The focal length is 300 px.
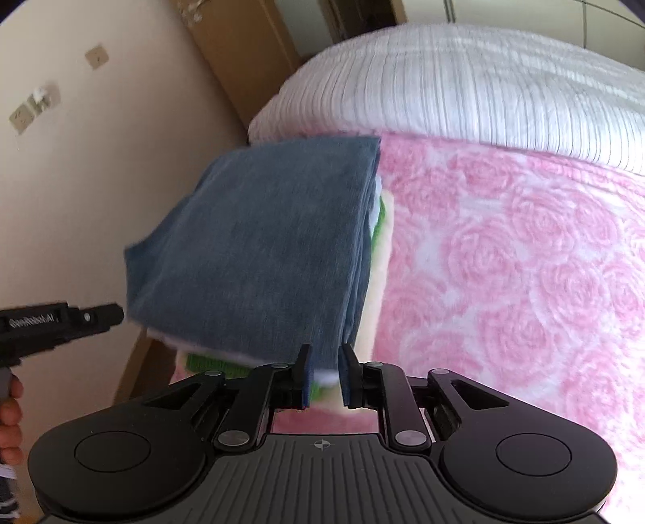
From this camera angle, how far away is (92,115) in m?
0.687

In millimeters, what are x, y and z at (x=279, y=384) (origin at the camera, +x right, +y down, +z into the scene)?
(-15, 35, 97)

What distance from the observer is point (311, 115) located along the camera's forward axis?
1.830ft

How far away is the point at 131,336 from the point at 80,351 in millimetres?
244

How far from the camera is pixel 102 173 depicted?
2.621ft

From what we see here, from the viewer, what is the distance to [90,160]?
74.2 centimetres

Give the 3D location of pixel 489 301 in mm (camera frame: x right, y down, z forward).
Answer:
(212, 26, 350)

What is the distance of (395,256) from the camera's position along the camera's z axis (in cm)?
41.9

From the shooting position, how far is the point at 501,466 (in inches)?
1.74

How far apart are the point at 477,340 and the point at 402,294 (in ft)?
0.378

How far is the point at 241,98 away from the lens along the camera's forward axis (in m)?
1.205

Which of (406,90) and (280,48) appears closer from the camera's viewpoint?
(406,90)

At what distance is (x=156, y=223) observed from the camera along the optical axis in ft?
3.493

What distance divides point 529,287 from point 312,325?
311mm

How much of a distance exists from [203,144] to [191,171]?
0.144 metres

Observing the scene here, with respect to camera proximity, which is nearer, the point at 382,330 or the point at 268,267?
the point at 268,267

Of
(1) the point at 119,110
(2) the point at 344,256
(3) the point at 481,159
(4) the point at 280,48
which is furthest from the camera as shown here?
(4) the point at 280,48
